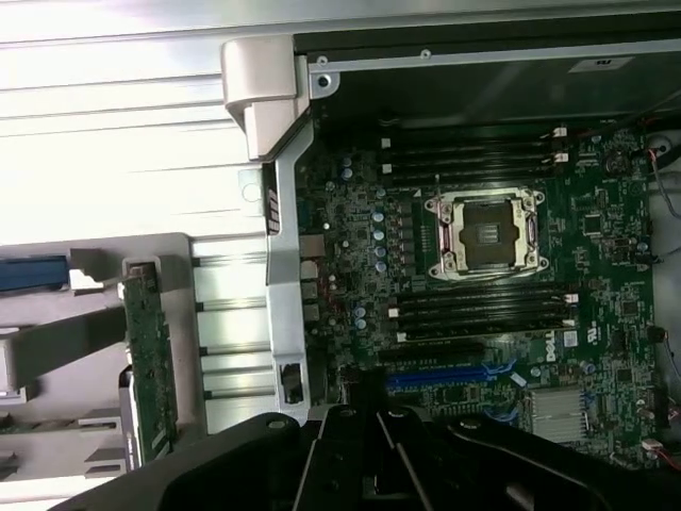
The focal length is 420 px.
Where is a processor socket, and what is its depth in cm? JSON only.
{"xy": [487, 229], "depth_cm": 35.2}
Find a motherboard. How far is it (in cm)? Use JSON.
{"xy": [476, 258], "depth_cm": 35.2}
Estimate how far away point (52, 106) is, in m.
0.365
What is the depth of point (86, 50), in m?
0.362
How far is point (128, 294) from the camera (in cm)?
28.7
